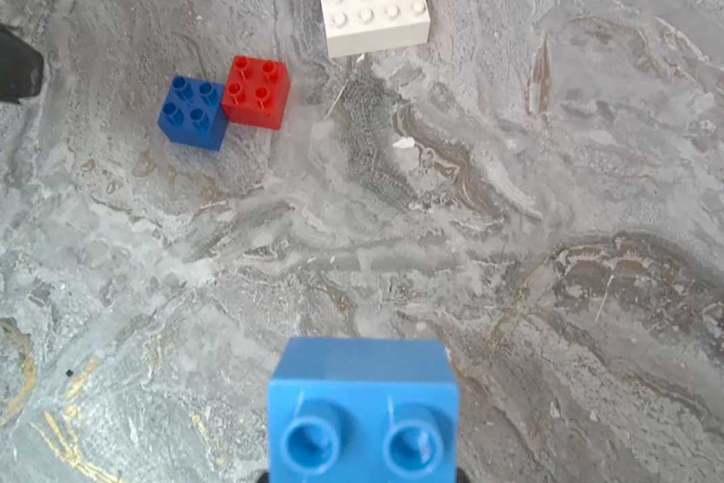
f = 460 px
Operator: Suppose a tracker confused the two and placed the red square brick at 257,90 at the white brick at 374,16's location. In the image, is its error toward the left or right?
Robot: right
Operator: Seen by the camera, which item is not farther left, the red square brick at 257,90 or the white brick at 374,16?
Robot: the white brick
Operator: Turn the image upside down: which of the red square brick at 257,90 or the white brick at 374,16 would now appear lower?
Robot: the white brick
